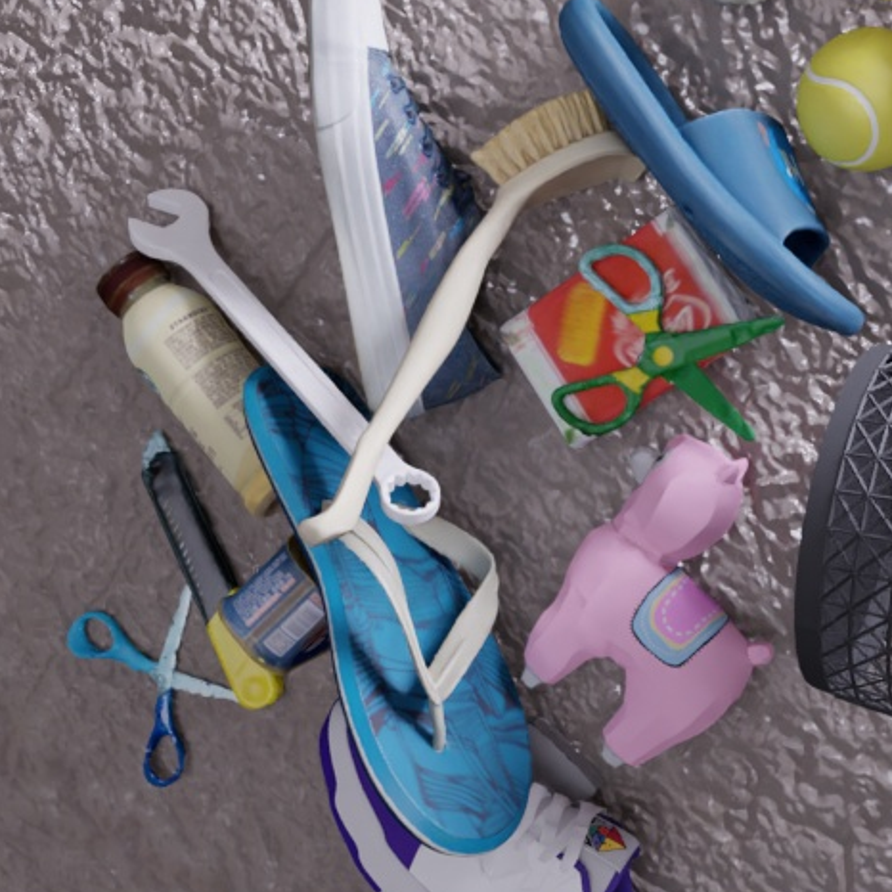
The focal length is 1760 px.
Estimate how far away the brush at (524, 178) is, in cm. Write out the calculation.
Edges: (619, 139), (299, 537)
Actual size across the view ~ 25.2 cm
Size in pixels = sqrt((619 - 299)**2 + (537 - 139)**2) = 511 px
Distance = focal length * actual size / size in pixels = 1760 * 25.2 / 511 = 86.8 cm
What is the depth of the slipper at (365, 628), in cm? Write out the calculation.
Edges: (269, 367), (430, 845)
Actual size across the view ~ 26.0 cm
Size in pixels = sqrt((430 - 269)**2 + (845 - 367)**2) = 504 px
Distance = focal length * actual size / size in pixels = 1760 * 26.0 / 504 = 90.8 cm
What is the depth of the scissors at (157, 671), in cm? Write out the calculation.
Edges: (84, 612), (180, 778)
Actual size across the view ~ 11.6 cm
Size in pixels = sqrt((180 - 84)**2 + (778 - 612)**2) = 192 px
Distance = focal length * actual size / size in pixels = 1760 * 11.6 / 192 = 106.3 cm
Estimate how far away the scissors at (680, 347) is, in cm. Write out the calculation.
Edges: (588, 252), (754, 439)
Actual size across the view ~ 12.4 cm
Size in pixels = sqrt((754 - 588)**2 + (439 - 252)**2) = 250 px
Distance = focal length * actual size / size in pixels = 1760 * 12.4 / 250 = 87.3 cm
